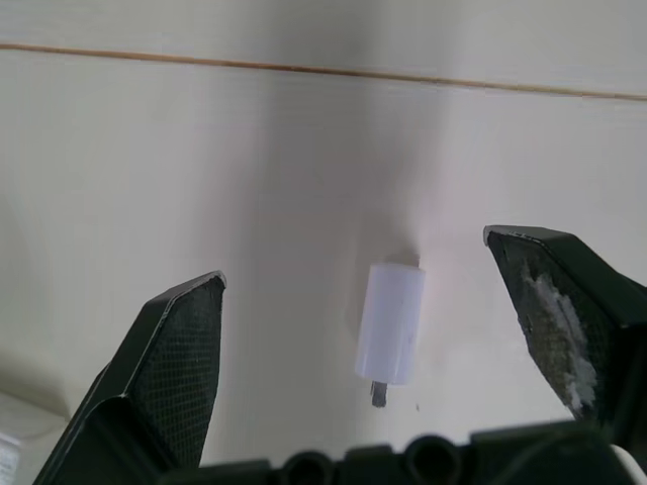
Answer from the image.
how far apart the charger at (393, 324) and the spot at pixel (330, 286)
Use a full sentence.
The real-world distance between the charger at (393, 324) and the spot at pixel (330, 286) is approximately 1.4 inches.
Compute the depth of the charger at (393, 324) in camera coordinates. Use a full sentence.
In this image, the depth of the charger at (393, 324) is roughly 7.3 inches.
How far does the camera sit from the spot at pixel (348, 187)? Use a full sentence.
In camera coordinates, the spot at pixel (348, 187) has a depth of 7.7 inches.
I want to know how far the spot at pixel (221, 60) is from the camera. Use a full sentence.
From the lens, the spot at pixel (221, 60) is about 8.3 inches away.
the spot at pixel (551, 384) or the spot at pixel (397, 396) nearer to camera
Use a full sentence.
Comparing how far the spot at pixel (551, 384) and the spot at pixel (397, 396) are from the camera, the nearer is the spot at pixel (551, 384).
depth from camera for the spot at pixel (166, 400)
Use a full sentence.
The spot at pixel (166, 400) is at a depth of 2.7 inches.
